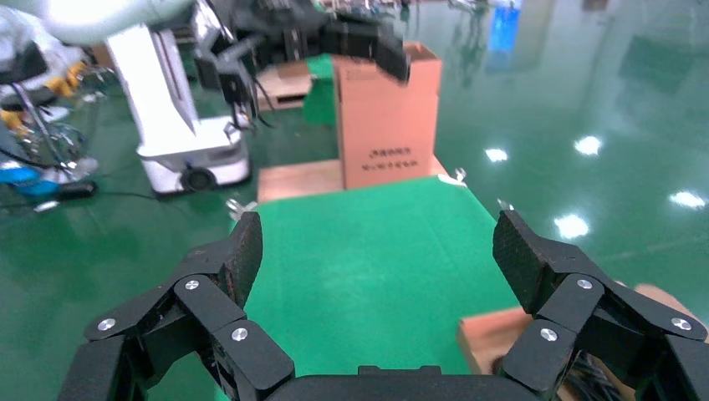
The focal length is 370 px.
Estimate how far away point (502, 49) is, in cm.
364.5
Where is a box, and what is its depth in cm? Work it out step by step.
Pixel: (387, 110)
Endpoints: (337, 119), (437, 111)
Size in the image = sqrt((437 - 337)^2 + (119 - 111)^2) = 100 px
Real size ≈ 37.9 cm
Depth = focal length * real size / size in the image = 370 * 37.9 / 100 = 140.2 cm
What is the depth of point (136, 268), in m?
1.648
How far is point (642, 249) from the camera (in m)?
1.501
